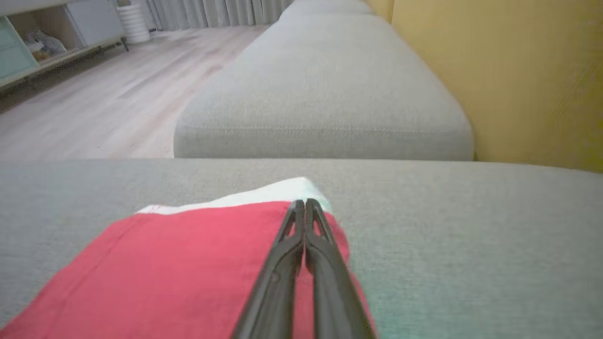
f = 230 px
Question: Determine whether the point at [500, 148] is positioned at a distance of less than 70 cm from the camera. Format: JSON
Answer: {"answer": true}

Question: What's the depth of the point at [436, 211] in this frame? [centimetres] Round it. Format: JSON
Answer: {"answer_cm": 20}

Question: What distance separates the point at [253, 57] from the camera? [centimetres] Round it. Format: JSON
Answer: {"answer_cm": 60}

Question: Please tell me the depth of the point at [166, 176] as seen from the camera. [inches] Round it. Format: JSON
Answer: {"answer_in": 9}

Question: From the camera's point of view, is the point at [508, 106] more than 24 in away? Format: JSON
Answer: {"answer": false}

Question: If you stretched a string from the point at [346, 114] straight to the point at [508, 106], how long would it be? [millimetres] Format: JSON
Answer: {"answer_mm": 268}

